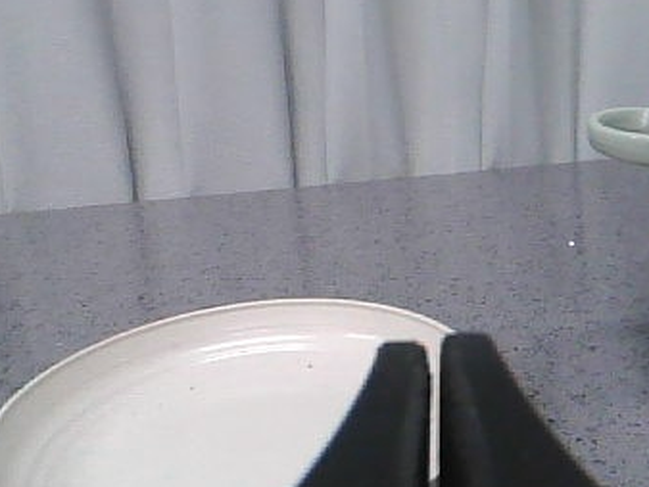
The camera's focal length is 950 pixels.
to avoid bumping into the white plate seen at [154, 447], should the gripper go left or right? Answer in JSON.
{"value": "right"}
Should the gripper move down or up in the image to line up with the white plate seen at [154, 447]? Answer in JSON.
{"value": "down"}
